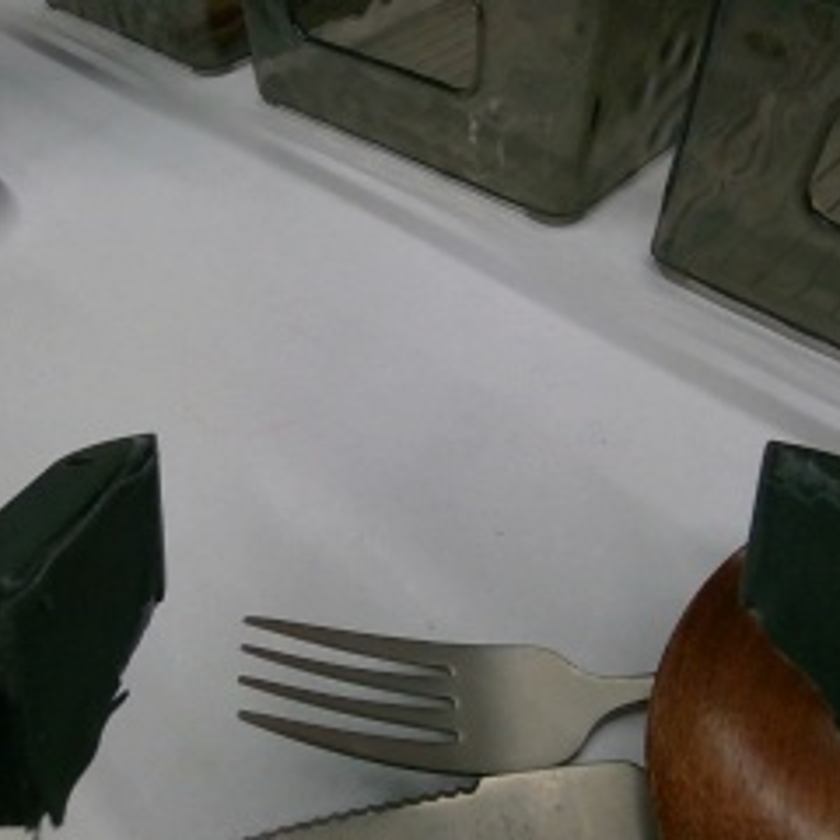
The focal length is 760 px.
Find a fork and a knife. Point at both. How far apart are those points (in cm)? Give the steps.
Fork: pixel (509, 708), depth ≈ 13.4 cm
Knife: pixel (586, 799), depth ≈ 12.2 cm
Gap in the image plane ≈ 1.5 cm
Depth gap = 13.4 − 12.2 = 1.2 cm
Total distance = √(gap in the image plane² + depth gap²) = √(1.5² + 1.2²) = 1.9 cm
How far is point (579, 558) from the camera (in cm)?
15.5
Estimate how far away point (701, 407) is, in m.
0.179
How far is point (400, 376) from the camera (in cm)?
19.3
